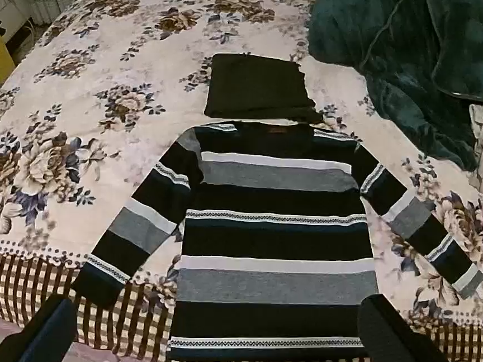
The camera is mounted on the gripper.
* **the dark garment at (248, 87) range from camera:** 94.9 centimetres.
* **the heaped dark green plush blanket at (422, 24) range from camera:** 86.1 centimetres.
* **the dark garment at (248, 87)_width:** 28.3 centimetres.
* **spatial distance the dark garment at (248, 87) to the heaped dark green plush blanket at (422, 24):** 63.2 centimetres.
